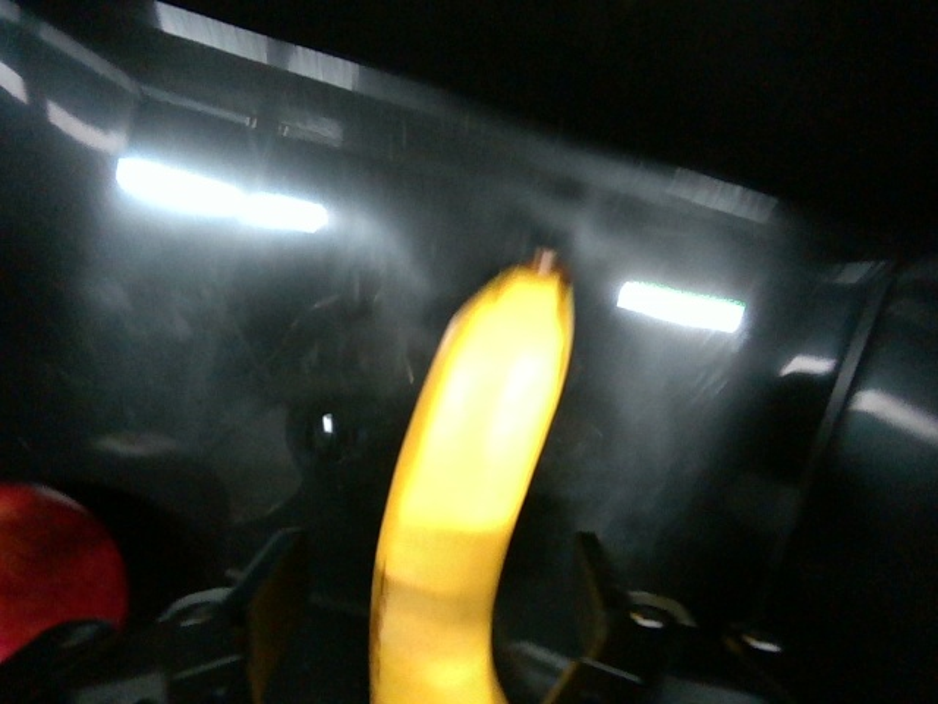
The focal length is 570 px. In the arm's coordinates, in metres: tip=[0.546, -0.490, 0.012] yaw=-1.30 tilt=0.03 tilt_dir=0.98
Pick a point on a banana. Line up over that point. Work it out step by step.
Banana: pixel (487, 404)
Where the gripper would land: (438, 573)
Gap right in the image ≈ 0.015 m
Gap up in the image ≈ 0.054 m
Image right, in the arm's axes = (cos(yaw), sin(yaw)) = (cos(-1.30), sin(-1.30)) = (0.267, -0.964)
Image up, in the arm's axes = (-sin(yaw), cos(yaw)) = (0.964, 0.267)
Move = gap right · image right + gap up · image up = 0.015 · (0.267, -0.964) + 0.054 · (0.964, 0.267) = (0.056, 0.000) m
Goal = tip + move = (0.546, -0.490) + (0.056, 0.000) = (0.602, -0.490) m
Length of the move = √(0.056² + 0.000²) = 0.056 m
Lined up before the move (within 0.02 m)? 0.056 ≥ 0.02, so no
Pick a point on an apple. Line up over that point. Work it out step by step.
Apple: pixel (63, 575)
Where the gripper would land: (438, 573)
Gap right in the image ≈ -0.098 m
Gap up in the image ≈ 0.007 m
Image right, in the arm's axes = (cos(yaw), sin(yaw)) = (cos(-1.30), sin(-1.30)) = (0.267, -0.964)
Image up, in the arm's axes = (-sin(yaw), cos(yaw)) = (0.964, 0.267)
Move = gap right · image right + gap up · image up = -0.098 · (0.267, -0.964) + 0.007 · (0.964, 0.267) = (-0.019, 0.096) m
Goal = tip + move = (0.546, -0.490) + (-0.019, 0.096) = (0.527, -0.394) m
Length of the move = √((-0.019)² + 0.096²) = 0.098 m
Lined up before the move (within 0.02 m)? 0.098 ≥ 0.02, so no
